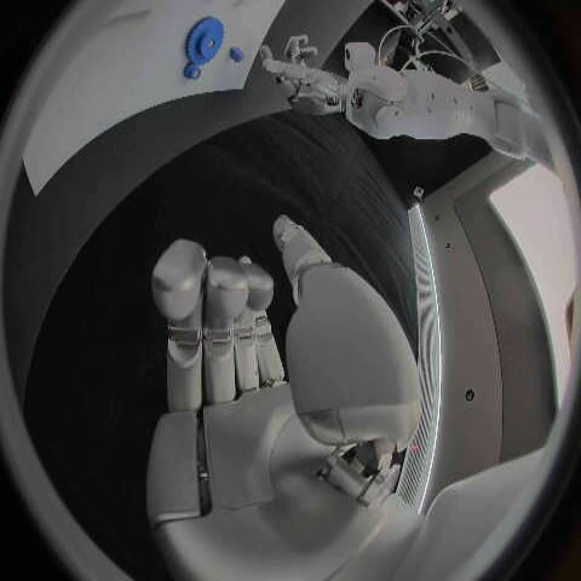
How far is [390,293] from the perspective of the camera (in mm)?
1200

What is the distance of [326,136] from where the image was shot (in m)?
1.274

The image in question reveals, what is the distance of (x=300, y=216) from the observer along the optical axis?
0.817 metres

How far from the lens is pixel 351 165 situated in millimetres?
1396

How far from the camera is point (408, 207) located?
2.585 meters

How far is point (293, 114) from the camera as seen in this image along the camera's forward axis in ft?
3.530

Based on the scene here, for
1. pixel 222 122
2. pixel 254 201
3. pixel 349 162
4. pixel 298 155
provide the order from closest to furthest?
pixel 222 122 < pixel 254 201 < pixel 298 155 < pixel 349 162

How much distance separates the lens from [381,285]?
1141mm

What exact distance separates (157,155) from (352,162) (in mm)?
1784

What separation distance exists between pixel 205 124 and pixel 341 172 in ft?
4.235

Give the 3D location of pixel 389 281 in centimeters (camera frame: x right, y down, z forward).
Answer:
(87.3, -5.8, 123.0)

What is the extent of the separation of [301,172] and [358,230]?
53.9 centimetres

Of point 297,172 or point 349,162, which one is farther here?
point 349,162

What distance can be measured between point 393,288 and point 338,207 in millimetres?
770

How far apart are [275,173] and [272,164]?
61mm

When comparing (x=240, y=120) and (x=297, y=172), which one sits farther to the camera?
(x=297, y=172)

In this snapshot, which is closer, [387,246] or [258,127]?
[258,127]

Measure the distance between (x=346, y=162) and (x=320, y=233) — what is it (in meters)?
0.963

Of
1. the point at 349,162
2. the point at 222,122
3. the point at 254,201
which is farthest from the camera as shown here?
the point at 349,162

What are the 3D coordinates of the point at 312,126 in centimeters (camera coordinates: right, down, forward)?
(24.2, -118.8, 119.1)

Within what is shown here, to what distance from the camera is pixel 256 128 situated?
80.1cm

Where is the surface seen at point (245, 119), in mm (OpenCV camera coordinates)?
(-109, -364, 336)

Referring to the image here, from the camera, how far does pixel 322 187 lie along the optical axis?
0.996 meters
